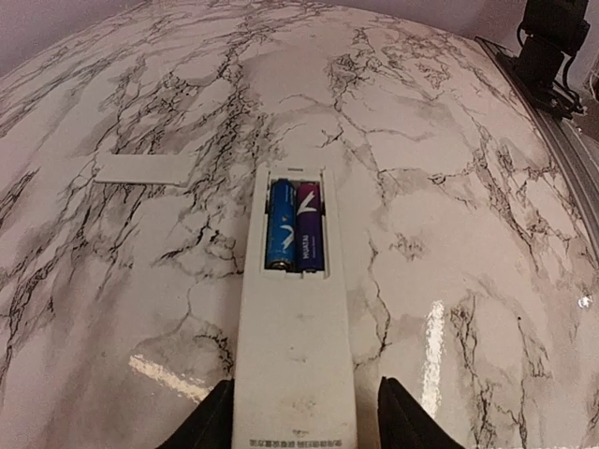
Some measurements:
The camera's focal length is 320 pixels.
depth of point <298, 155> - 18 centimeters
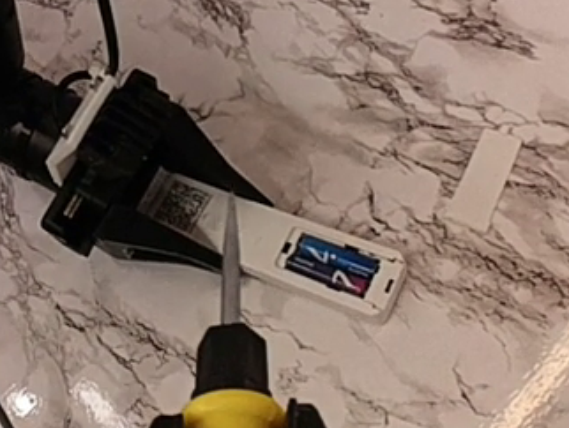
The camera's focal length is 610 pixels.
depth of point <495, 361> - 28 centimeters
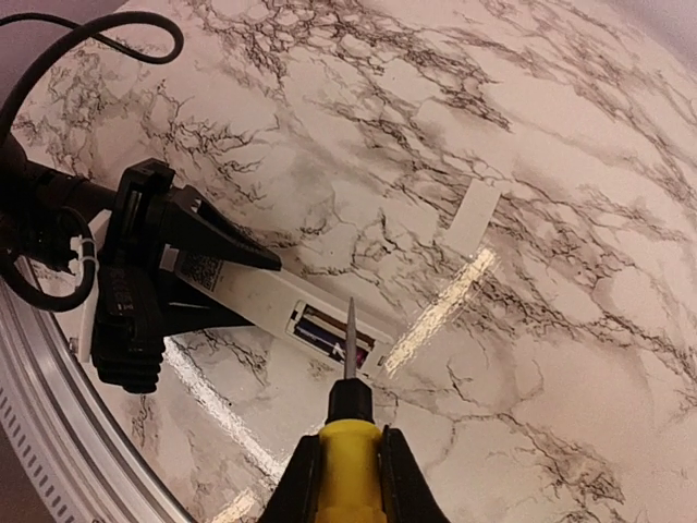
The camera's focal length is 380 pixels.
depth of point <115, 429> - 23 centimeters
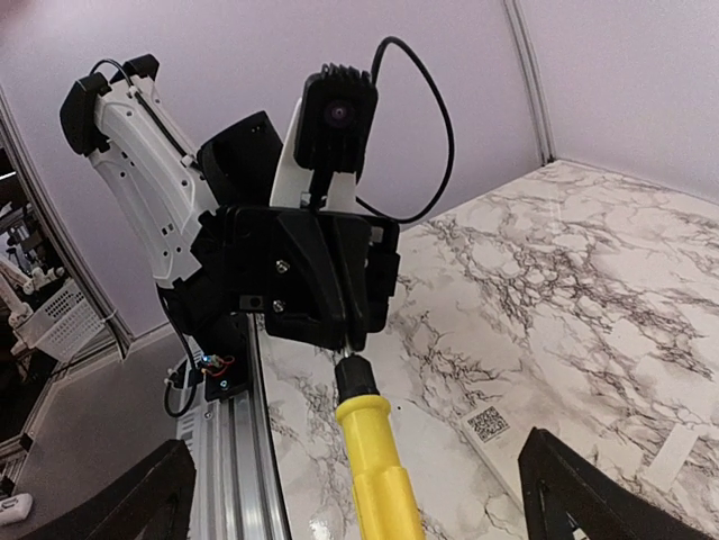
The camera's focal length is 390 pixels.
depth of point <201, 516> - 31 centimeters
